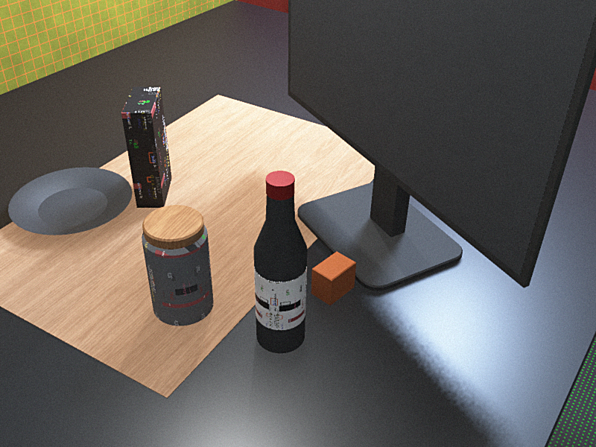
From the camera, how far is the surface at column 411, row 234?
37.6 inches

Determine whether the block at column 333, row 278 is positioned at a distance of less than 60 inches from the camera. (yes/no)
Yes

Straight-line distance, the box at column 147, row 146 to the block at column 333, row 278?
13.6 inches

